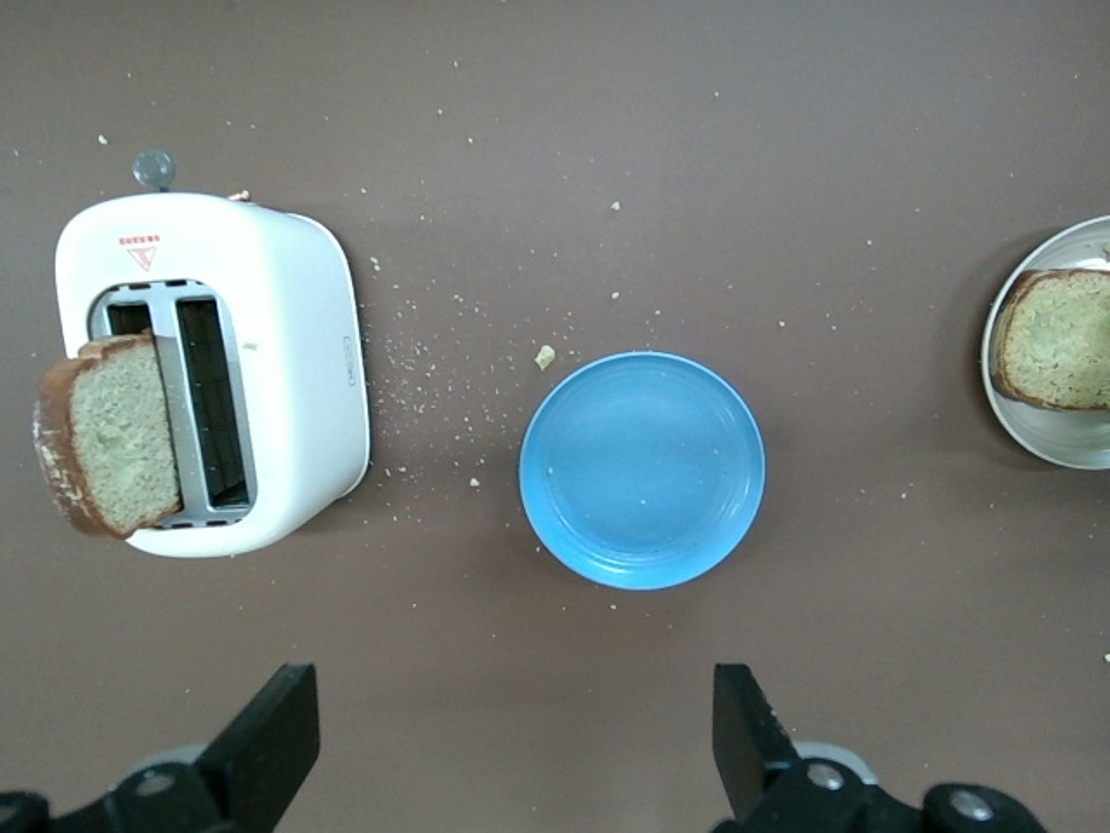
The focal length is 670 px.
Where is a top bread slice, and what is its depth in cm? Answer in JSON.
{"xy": [101, 424], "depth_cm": 35.1}
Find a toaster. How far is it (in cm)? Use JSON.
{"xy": [240, 290], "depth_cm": 38.7}
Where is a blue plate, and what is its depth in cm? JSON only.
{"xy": [642, 455], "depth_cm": 55.7}
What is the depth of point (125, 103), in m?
0.52
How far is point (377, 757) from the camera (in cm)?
61.9
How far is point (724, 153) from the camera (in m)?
0.52
